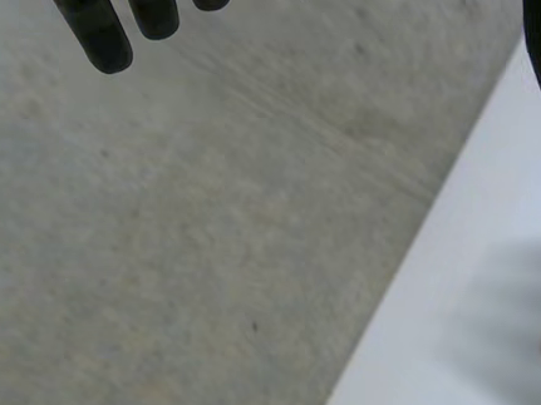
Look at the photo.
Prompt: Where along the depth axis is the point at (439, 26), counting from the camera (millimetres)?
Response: 529

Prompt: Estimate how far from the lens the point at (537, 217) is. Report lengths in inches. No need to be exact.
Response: 11

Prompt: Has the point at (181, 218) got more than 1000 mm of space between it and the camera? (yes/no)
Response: No

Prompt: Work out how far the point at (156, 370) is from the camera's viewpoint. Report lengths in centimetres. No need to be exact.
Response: 49

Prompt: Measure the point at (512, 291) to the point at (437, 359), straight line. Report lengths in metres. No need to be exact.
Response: 0.07

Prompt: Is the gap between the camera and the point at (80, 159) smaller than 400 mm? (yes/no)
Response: No

